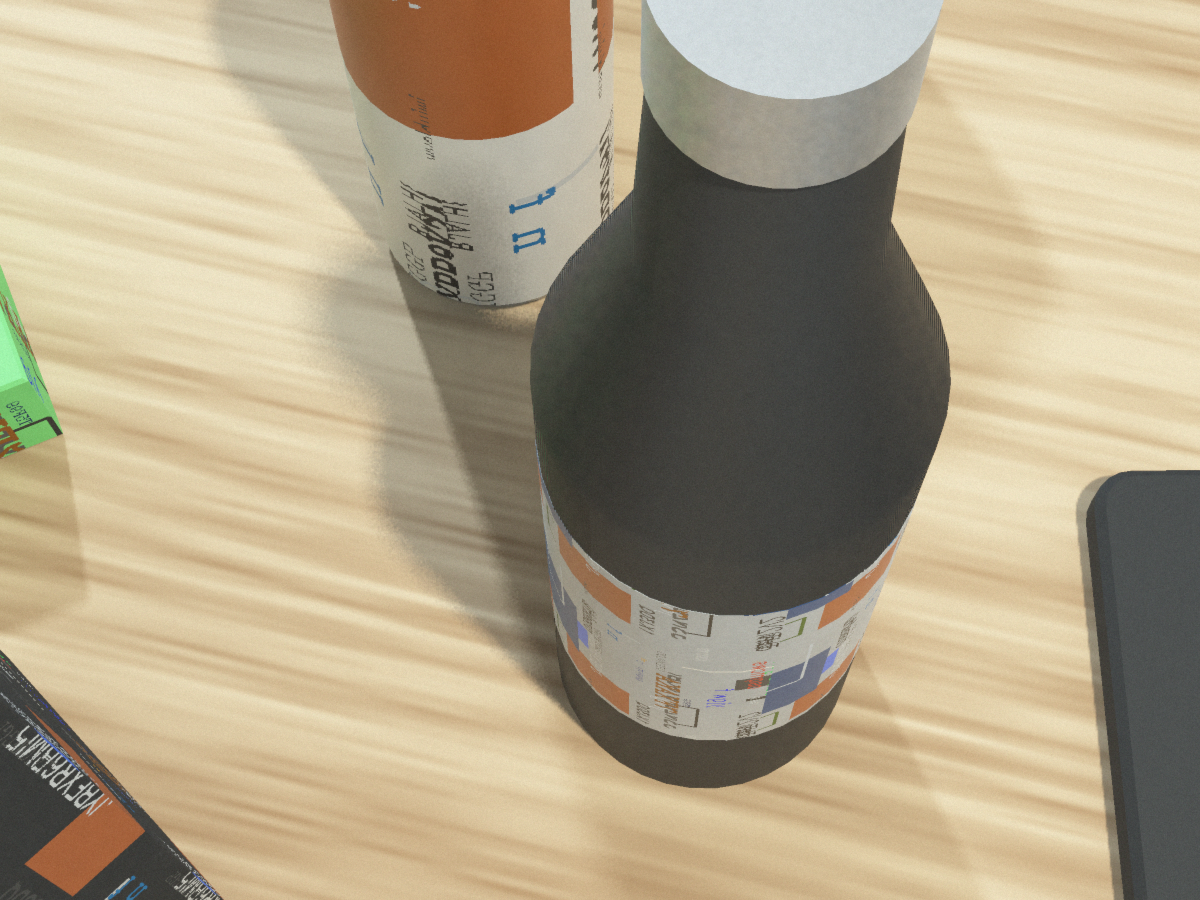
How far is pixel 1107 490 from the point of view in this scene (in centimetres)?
40.7

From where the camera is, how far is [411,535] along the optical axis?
1.369 feet

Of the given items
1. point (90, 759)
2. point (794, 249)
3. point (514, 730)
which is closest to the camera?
point (794, 249)

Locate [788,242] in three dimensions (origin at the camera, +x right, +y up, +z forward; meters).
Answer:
(0.021, 0.023, 0.215)

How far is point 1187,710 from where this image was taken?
1.276ft

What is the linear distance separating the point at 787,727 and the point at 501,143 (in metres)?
0.12

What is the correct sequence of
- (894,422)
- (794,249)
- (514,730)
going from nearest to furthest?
(794,249) < (894,422) < (514,730)

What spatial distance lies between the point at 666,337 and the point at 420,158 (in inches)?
5.90

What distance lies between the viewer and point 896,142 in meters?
0.21

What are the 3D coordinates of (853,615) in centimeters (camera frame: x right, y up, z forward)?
(4.1, -2.7, 31.6)

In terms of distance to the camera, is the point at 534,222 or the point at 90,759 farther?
the point at 534,222

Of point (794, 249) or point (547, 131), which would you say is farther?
point (547, 131)

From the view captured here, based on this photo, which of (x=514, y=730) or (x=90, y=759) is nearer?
(x=90, y=759)

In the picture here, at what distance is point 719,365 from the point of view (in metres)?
0.24

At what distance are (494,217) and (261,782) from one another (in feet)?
0.41

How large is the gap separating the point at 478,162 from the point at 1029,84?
152mm

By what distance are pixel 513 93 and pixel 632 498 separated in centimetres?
11.8

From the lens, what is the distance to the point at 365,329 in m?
0.44

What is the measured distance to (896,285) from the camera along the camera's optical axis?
0.25m

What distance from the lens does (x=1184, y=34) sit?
463 mm

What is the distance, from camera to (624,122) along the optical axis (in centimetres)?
45.6

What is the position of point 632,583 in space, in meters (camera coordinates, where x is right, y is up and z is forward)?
(0.005, -0.020, 0.289)

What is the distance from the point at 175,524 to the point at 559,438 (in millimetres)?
171
